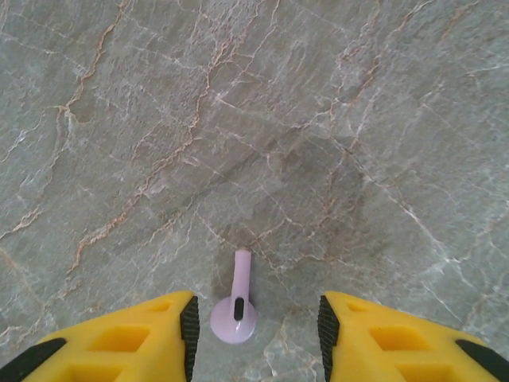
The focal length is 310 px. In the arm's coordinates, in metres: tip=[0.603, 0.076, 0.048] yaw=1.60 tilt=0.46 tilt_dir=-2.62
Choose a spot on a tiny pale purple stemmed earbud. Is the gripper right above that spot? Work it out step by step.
Tiny pale purple stemmed earbud: pixel (234, 314)
Spot straight below the gripper: (272, 280)
Error right in the picture ≈ -0.011 m
Error up in the picture ≈ -0.009 m
Picture right, in the arm's axes = (cos(yaw), sin(yaw)) = (cos(1.60), sin(1.60)) = (-0.029, 1.000)
Picture up, in the arm's axes = (-sin(yaw), cos(yaw)) = (-1.000, -0.029)
Move = error right * picture right + error up * picture up = -0.011 * (-0.029, 1.000) + (-0.009) * (-1.000, -0.029) = (0.009, -0.011) m
Goal = tip + move = (0.603, 0.076) + (0.009, -0.011) = (0.612, 0.065) m
Length of the move = sqrt(0.009^2 + (-0.011)^2) = 0.014 m
Lined up (within 0.02 m)? 0.014 < 0.02, so yes
